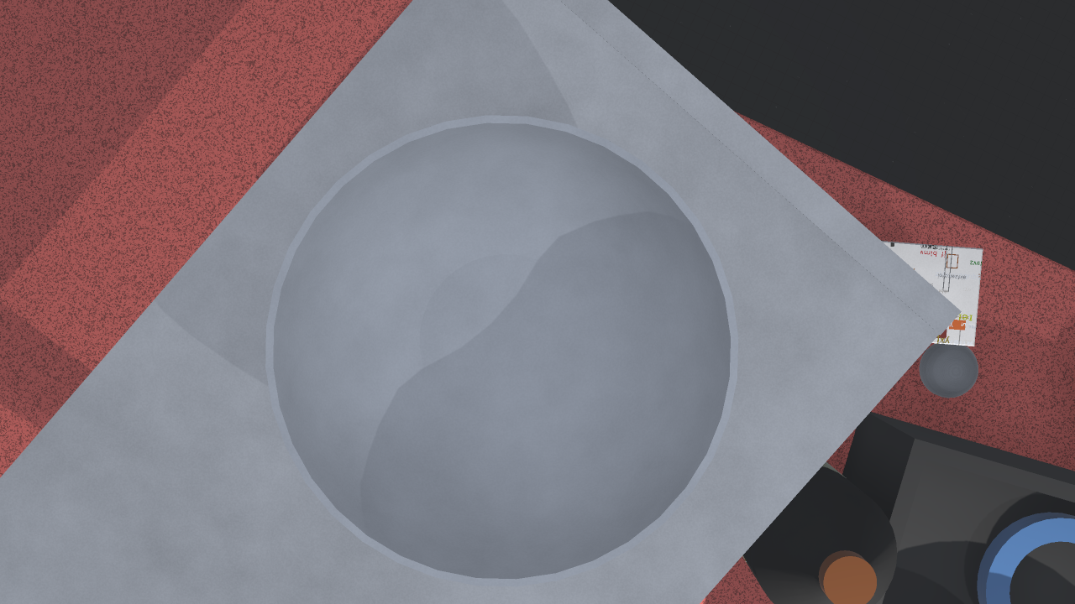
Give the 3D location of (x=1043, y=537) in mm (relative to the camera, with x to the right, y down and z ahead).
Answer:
(376, 175, 1158)

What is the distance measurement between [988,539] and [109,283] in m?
0.695

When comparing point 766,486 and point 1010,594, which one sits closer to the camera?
point 766,486

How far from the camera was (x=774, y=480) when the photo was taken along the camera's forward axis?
678 millimetres

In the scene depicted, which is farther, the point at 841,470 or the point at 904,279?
the point at 841,470

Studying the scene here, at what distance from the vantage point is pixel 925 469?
3.874 ft

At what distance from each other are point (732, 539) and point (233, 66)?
650 mm

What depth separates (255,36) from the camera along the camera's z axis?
1.173 m

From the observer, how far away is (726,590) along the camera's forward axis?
3.900 ft

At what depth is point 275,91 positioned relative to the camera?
46.24 inches

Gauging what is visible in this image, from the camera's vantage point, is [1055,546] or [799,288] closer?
[799,288]

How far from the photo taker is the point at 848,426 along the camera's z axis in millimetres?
677

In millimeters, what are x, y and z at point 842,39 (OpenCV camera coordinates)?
(380, -328, 1938)

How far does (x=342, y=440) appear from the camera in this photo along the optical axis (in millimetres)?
641

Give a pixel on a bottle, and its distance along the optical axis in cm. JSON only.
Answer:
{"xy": [825, 546], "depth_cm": 90.2}

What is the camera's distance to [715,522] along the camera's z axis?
0.679 meters

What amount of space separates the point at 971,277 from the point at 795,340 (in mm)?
363

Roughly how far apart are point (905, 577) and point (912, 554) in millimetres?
18
